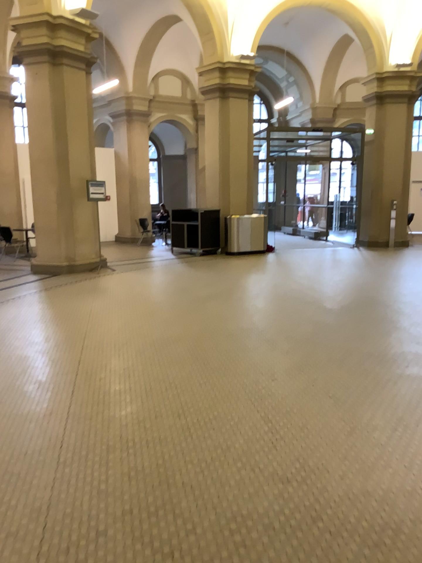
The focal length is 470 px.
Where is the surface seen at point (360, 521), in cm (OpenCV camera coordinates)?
(69, 112, 215)

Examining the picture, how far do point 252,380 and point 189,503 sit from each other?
1591 mm

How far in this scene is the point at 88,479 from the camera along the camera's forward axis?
8.17 ft

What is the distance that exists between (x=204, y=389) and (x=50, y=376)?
52.2 inches

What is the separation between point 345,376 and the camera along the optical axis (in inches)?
152

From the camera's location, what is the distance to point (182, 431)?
2.98 metres

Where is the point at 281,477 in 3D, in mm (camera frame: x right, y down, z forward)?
(372, 1056, 2490)

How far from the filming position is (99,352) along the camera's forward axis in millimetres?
4469

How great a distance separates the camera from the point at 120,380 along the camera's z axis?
3818 mm

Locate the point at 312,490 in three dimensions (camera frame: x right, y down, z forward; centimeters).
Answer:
(51, 108, 238)

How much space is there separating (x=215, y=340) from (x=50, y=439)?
219cm

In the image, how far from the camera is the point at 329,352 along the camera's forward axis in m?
4.42

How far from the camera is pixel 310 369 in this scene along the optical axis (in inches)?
158

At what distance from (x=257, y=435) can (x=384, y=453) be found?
2.48 ft

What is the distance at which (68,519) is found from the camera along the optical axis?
2186mm

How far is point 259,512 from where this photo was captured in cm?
221

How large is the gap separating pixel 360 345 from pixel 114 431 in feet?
8.69
